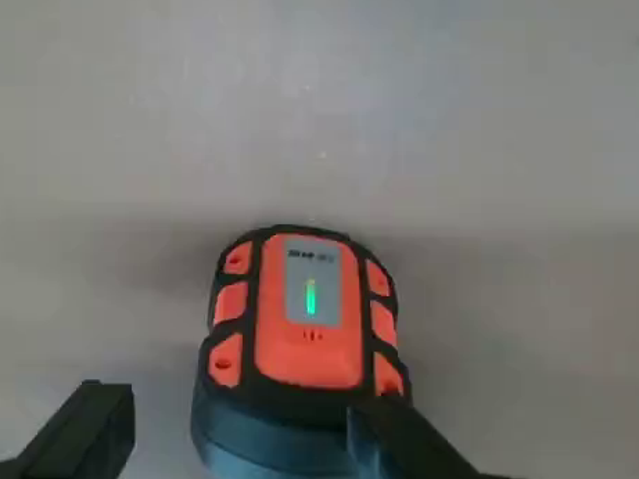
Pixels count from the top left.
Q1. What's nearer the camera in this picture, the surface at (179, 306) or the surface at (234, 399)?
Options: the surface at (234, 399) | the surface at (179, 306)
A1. the surface at (234, 399)

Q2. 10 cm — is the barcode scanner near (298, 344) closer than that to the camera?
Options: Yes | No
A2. No

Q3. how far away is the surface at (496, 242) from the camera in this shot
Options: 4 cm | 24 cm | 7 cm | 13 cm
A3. 24 cm

